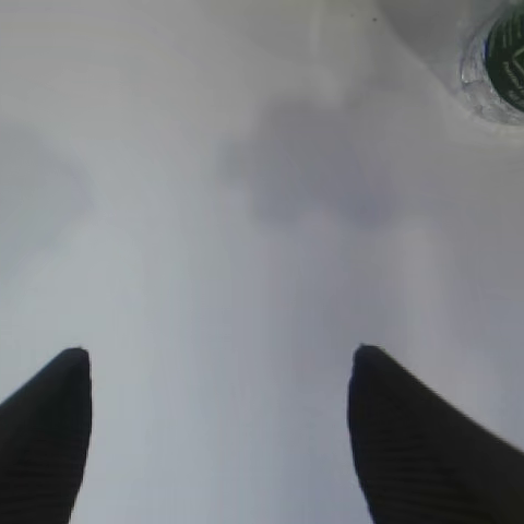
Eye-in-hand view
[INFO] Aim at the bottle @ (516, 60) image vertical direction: Up
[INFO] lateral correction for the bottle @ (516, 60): Right
